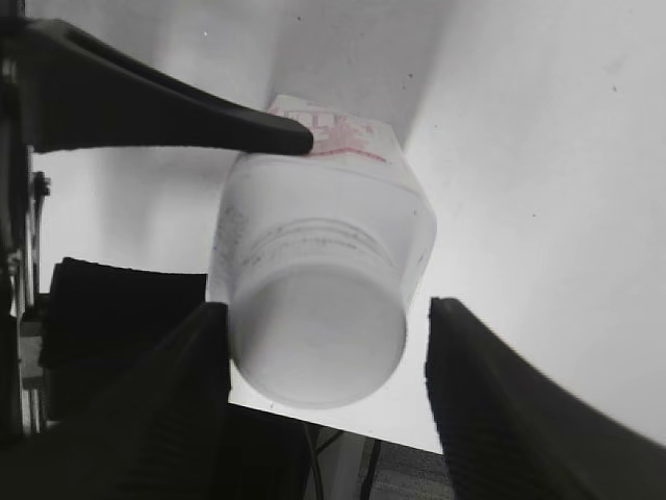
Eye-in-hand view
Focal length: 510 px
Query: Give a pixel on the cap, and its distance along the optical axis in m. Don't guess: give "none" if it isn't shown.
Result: (318, 334), 0.107 meters
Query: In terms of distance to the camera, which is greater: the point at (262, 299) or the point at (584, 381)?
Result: the point at (584, 381)
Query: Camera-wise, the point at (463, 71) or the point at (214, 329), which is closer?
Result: the point at (214, 329)
